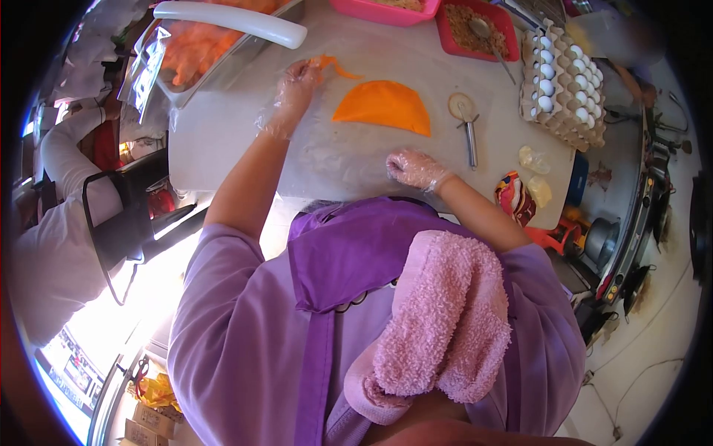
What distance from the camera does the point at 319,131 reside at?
1.428 ft

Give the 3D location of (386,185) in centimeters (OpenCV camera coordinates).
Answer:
(5.5, -9.4, 49.1)

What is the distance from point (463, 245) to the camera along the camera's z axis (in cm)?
11.7

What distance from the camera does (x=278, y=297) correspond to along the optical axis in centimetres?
18.4

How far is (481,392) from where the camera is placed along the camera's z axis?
0.10 meters

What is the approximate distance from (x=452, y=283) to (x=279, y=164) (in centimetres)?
31.9

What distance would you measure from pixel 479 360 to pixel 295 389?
12.3 centimetres

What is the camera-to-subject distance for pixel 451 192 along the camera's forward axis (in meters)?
0.37

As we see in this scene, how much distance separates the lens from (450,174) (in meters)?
0.37

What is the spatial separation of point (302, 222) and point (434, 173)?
289mm

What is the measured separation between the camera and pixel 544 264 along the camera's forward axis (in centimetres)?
24.9

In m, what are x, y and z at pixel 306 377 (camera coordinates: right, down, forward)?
(-0.038, 0.104, 0.132)

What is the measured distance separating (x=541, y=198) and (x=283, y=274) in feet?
2.17

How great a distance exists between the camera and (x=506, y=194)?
1.650 ft

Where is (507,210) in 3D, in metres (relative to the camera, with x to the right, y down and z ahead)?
(0.389, -0.048, 0.515)

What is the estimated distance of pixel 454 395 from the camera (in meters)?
0.10

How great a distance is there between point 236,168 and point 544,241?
4.730ft
